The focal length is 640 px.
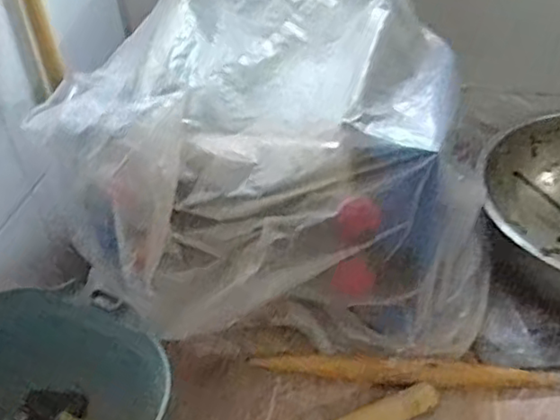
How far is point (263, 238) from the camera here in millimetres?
545

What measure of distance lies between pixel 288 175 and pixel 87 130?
185 mm

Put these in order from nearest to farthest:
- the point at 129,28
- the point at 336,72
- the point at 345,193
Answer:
the point at 345,193 < the point at 336,72 < the point at 129,28

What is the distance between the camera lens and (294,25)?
614 millimetres

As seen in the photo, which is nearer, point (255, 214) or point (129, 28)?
point (255, 214)

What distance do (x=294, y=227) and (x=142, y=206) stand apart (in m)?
0.141

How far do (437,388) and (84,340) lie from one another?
33.8cm

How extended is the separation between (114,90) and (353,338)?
0.336m

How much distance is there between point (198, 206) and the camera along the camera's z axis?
565 mm

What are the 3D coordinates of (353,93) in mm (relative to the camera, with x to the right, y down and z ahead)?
(62, -98, 540)

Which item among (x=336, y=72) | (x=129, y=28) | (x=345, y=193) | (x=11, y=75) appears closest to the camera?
(x=345, y=193)

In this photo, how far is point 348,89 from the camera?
0.560 m

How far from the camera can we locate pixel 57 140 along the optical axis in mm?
573

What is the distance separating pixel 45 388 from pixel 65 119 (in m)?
0.249

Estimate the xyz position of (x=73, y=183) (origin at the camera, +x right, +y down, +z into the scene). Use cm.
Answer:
(-18.9, -2.4, 58.4)

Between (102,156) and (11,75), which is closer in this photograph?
(102,156)

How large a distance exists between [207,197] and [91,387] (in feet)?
0.707

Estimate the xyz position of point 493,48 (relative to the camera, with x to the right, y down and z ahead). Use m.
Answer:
(0.378, -0.286, 1.140)

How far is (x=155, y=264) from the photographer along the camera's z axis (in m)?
0.581

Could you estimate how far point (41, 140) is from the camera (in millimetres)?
577

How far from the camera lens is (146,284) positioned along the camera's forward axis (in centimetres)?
57.8

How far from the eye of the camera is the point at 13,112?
759mm

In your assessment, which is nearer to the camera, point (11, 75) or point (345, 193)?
point (345, 193)
